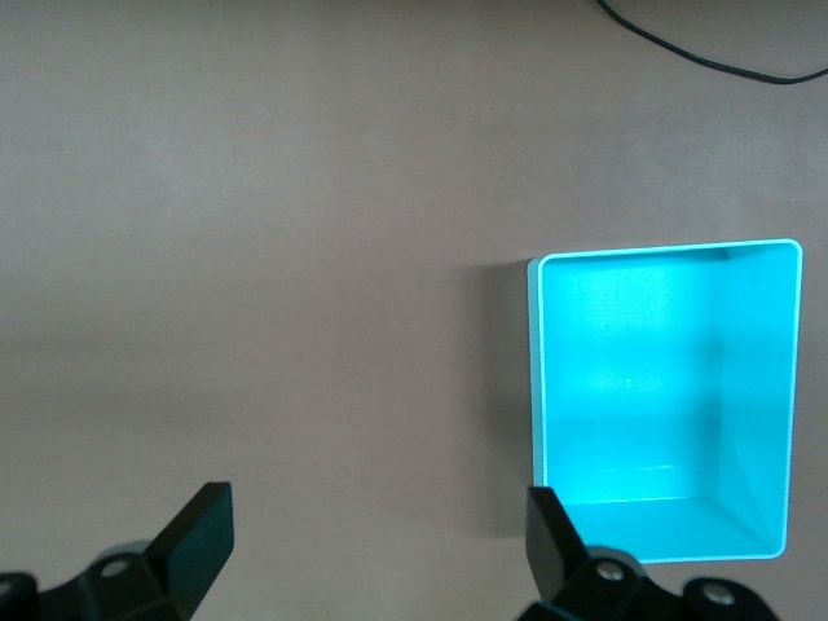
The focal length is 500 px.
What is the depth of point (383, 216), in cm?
54.8
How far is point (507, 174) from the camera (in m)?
0.539
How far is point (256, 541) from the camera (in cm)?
61.2
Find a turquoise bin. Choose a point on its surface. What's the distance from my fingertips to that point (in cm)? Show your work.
Where the fingertips would meet: at (384, 494), depth ≈ 16.4 cm
Turquoise bin: at (663, 348), depth ≈ 56.5 cm
Ahead = object depth − fingertip depth = 56.5 − 16.4 = 40.1 cm
Right of the fingertips ≈ 29.0 cm
Down from the fingertips ≈ -1.9 cm
Straight-line distance = √(ahead² + right² + down²) = √(40.1² + 29.0² + (-1.9)²) = 49.5 cm
